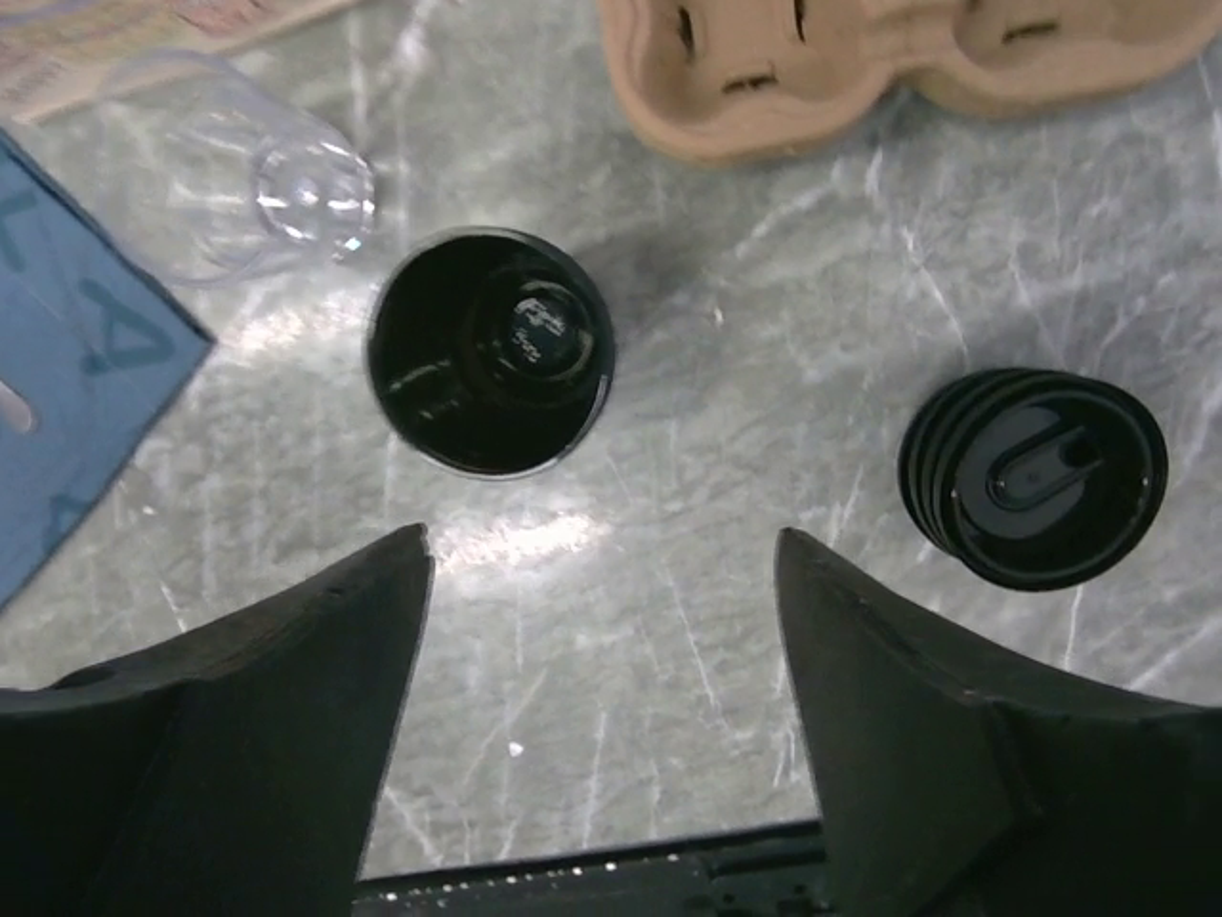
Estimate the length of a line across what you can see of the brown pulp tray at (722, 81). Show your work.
Physical size ≈ 18.5 cm
Edge pixels: (613, 82), (1148, 82)
Size in pixels = 1148 - 613 = 535 px
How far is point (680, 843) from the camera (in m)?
0.429
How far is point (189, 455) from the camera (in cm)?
40.4
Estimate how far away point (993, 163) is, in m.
0.326
